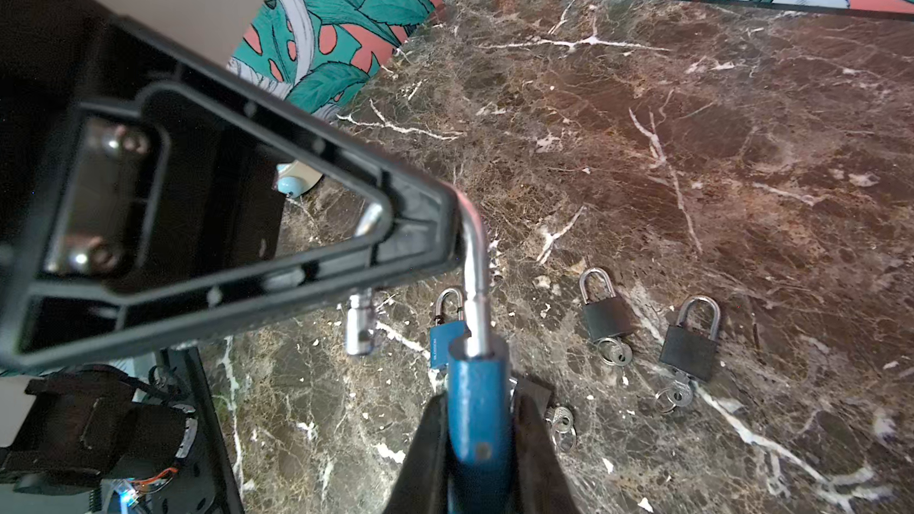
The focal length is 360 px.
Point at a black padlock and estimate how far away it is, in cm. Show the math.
Position in the image: (688, 351)
Endpoints: (683, 372), (706, 296)
Apparent size = √((706 − 683)² + (372 − 296)²) = 79 px
True size ≈ 6.0 cm
Distance = focal length × true size / apparent size = 360 × 6.0 / 79 = 27.3 cm
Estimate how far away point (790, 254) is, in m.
0.27
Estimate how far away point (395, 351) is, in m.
0.36
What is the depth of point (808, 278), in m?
0.26
